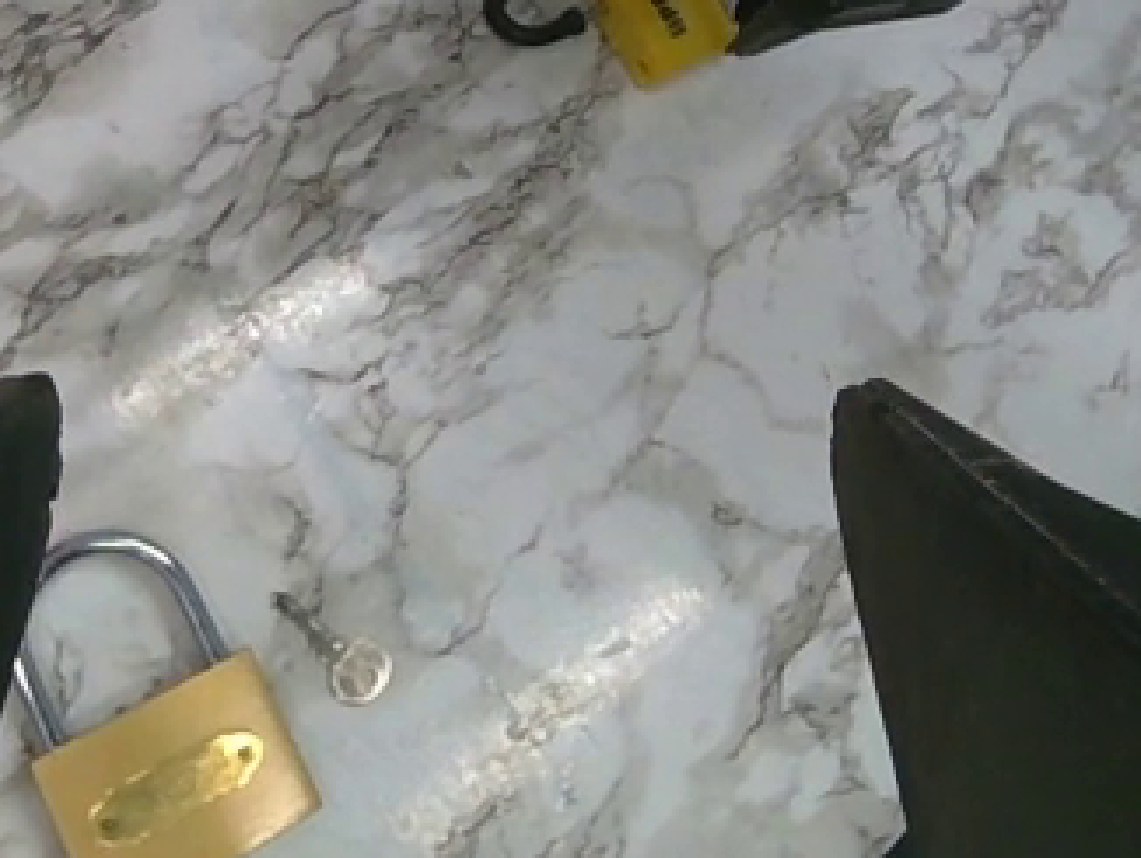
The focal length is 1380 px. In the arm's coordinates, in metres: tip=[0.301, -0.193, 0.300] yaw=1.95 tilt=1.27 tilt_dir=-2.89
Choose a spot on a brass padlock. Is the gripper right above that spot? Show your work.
Brass padlock: pixel (190, 782)
Spot straight below the gripper: (125, 638)
Error right in the image ~ 0.019 m
Error up in the image ~ -0.039 m
Image right, in the arm's axes = (cos(yaw), sin(yaw)) = (cos(1.95), sin(1.95)) = (-0.370, 0.929)
Image up, in the arm's axes = (-sin(yaw), cos(yaw)) = (-0.929, -0.370)
Move = error right * image right + error up * image up = 0.019 * (-0.370, 0.929) + (-0.039) * (-0.929, -0.370) = (0.029, 0.032) m
Goal = tip + move = (0.301, -0.193) + (0.029, 0.032) = (0.330, -0.161) m
Distance to move = sqrt(0.029**2 + 0.032**2) = 0.043 m
Lined up (within 0.02 m)? 0.043 >= 0.02, so no
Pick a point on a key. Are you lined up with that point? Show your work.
Key: pixel (355, 660)
Spot straight below the gripper: (125, 638)
Error right in the image ~ 0.069 m
Error up in the image ~ -0.005 m
Image right, in the arm's axes = (cos(yaw), sin(yaw)) = (cos(1.95), sin(1.95)) = (-0.370, 0.929)
Image up, in the arm's axes = (-sin(yaw), cos(yaw)) = (-0.929, -0.370)
Move = error right * image right + error up * image up = 0.069 * (-0.370, 0.929) + (-0.005) * (-0.929, -0.370) = (-0.021, 0.066) m
Goal = tip + move = (0.301, -0.193) + (-0.021, 0.066) = (0.280, -0.127) m
Distance to move = sqrt((-0.021)**2 + 0.066**2) = 0.069 m
Lined up (within 0.02 m)? 0.069 >= 0.02, so no
